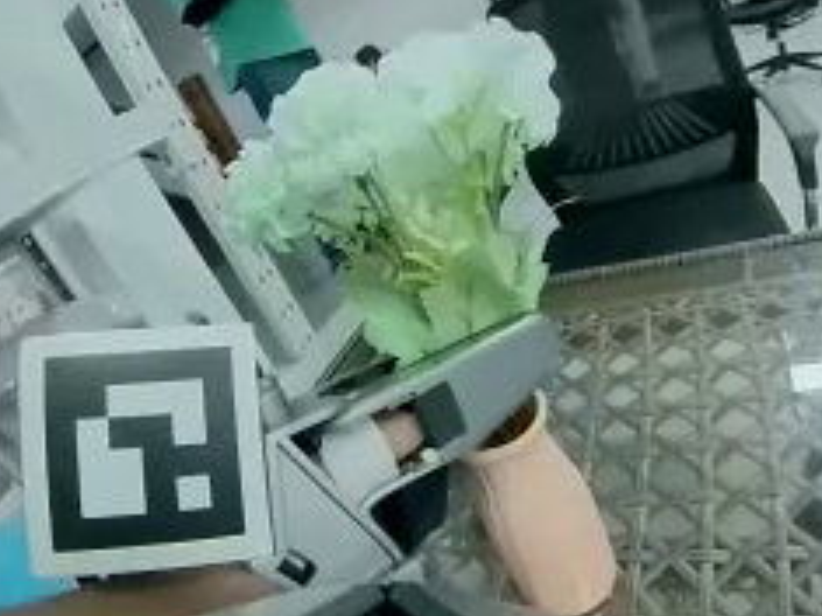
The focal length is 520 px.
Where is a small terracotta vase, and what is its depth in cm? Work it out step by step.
Location: (543, 519)
Edge pixels: (491, 541), (588, 492)
Span in pixels = √((588 - 491)² + (541 - 492)²) = 109 px
Actual span ≈ 5.1 cm
Depth = focal length · actual span / span in pixels = 520 · 5.1 / 109 = 24.3 cm
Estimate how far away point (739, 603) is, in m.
0.227
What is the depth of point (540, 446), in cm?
21.8
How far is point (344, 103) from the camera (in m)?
0.168
